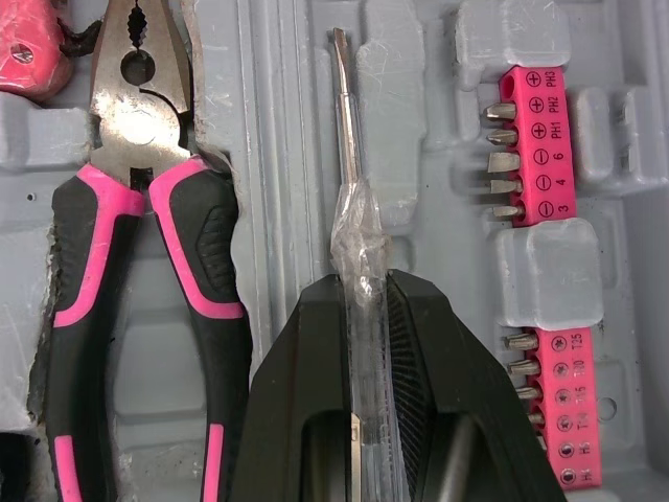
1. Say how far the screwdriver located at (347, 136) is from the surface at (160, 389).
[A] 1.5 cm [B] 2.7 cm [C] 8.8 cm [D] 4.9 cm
C
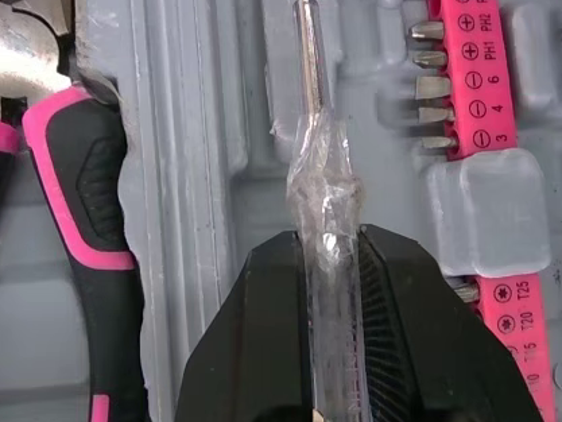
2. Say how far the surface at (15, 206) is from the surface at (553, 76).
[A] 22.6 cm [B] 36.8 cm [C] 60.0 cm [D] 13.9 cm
D
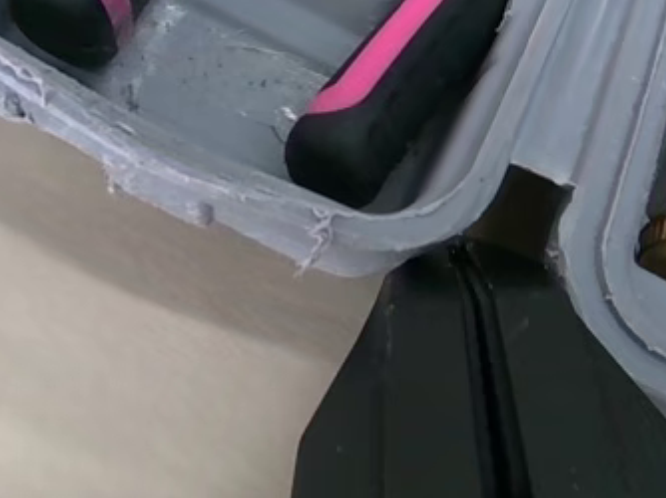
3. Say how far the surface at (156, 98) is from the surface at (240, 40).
1.4 cm
